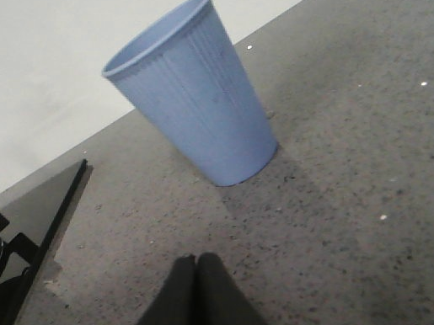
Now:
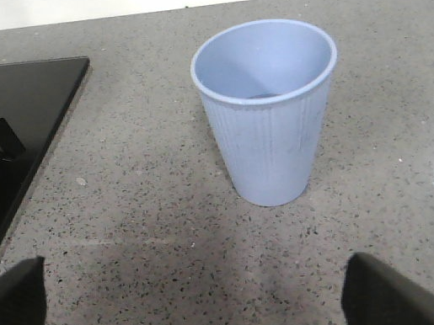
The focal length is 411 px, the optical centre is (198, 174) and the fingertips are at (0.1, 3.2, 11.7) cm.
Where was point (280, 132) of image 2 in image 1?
[190, 80]
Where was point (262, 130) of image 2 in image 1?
[172, 85]
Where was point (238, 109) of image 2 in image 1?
[138, 71]
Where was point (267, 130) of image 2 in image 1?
[176, 81]
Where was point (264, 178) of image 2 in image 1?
[214, 144]
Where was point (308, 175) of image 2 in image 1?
[272, 135]
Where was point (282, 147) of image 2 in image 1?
[205, 97]
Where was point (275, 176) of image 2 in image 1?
[223, 136]
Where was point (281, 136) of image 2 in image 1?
[196, 85]
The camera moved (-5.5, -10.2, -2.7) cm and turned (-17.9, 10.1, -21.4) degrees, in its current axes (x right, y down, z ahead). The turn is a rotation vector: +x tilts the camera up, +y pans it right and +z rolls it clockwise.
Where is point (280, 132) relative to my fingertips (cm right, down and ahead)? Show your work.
In image 1: (190, 80)
Lens distortion: small
Without the rotation = (190, 80) rotated by (17.9, -10.1, 21.4) degrees = (178, -80)
Parallax in y = -80 - 132 = -212 px
Pixels from centre = -80 - 174 = -254 px
Depth = (focal length × move down - pixels from centre × move ahead) / parallax = (411 × (-10.2) - (-254) × (-2.7)) / (-212) = (-4192.2 - 685.8) / (-212) = -4878 / (-212) = 23.0 cm
Right of the camera = (x - centre x) × depth / focal length = (280 - 198) × 23.0 / 411 = 4.6 cm
Down from the camera = (y - centre y) × depth / focal length = (132 - 174) × 23.0 / 411 = -2.4 cm
From the fingertips = (right, down, depth) - fingertips = (4.6, -2.4, 23.0) - (0.1, 3.2, 11.7) = (4.5, -5.6, 11.3) cm
Between the fingers? no
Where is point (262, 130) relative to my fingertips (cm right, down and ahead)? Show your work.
In image 1: (172, 85)
Lens distortion: small
Without the rotation = (172, 85) rotated by (17.9, -10.1, 21.4) degrees = (157, -84)
Parallax in y = -84 - 130 = -214 px
Pixels from centre = -84 - 174 = -258 px
Depth = (focal length × move down - pixels from centre × move ahead) / parallax = (411 × (-10.2) - (-258) × (-2.7)) / (-214) = (-4192.2 - 696.6) / (-214) = -4888.8 / (-214) = 22.8 cm
Right of the camera = (x - centre x) × depth / focal length = (262 - 198) × 22.8 / 411 = 3.6 cm
Down from the camera = (y - centre y) × depth / focal length = (130 - 174) × 22.8 / 411 = -2.4 cm
From the fingertips = (right, down, depth) - fingertips = (3.6, -2.4, 22.8) - (0.1, 3.2, 11.7) = (3.5, -5.6, 11.1) cm
Between the fingers? no
